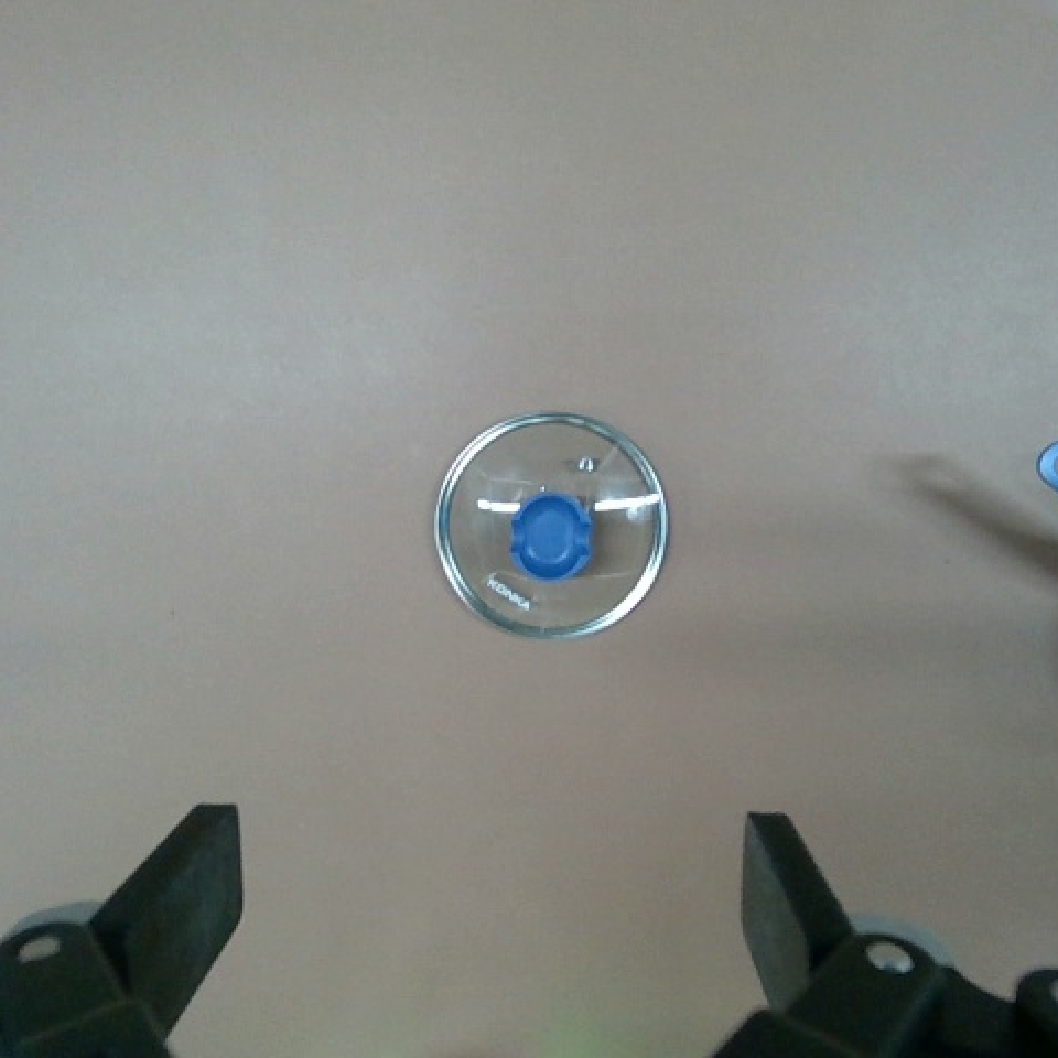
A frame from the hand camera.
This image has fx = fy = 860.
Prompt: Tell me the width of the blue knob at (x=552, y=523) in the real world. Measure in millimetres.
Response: 53 mm

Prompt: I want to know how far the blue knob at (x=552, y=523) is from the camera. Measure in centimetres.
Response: 58.9 cm

